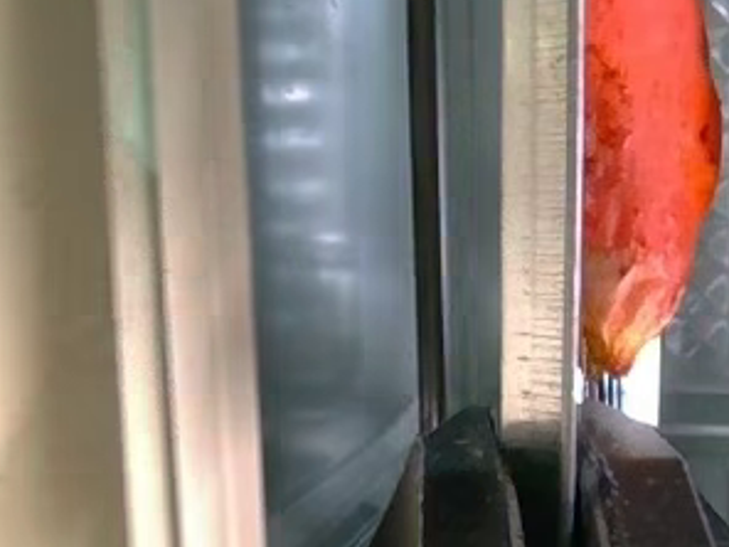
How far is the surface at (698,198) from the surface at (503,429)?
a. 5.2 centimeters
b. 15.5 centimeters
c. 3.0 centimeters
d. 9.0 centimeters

c.

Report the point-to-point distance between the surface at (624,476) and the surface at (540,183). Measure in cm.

2.4 centimeters

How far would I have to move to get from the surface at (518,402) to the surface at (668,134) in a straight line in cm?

3.1 centimeters

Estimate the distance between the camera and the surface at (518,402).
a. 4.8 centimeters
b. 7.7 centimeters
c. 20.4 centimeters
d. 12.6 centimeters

b.

